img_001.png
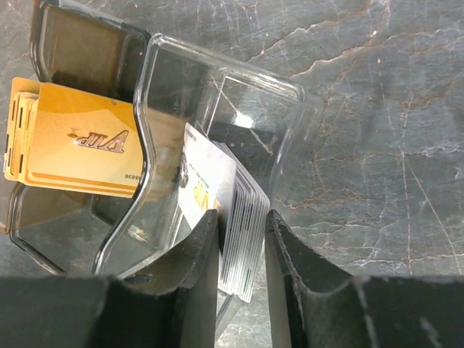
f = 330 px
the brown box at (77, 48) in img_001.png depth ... 8.0 inches.
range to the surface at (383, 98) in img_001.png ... 6.9 inches.
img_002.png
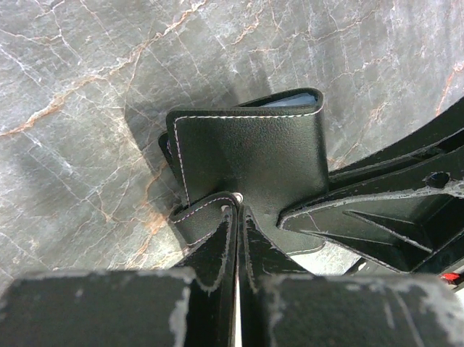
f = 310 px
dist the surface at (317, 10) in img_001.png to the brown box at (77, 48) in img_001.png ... 5.7 inches.
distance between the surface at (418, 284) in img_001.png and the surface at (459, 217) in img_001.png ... 6.6 inches.
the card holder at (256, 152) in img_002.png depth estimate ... 5.4 inches.
